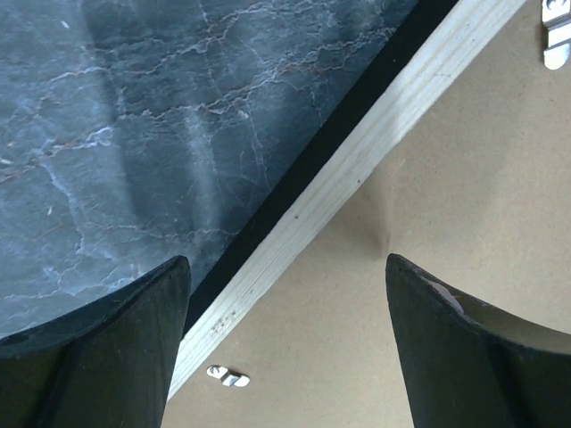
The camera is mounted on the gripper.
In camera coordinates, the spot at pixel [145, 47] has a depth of 112 mm.
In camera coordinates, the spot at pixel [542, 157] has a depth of 141 mm.
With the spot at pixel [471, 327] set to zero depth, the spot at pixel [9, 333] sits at 93 mm.
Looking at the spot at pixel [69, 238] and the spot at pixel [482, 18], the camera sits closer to the spot at pixel [482, 18].
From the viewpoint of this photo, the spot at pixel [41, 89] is 115 mm away.
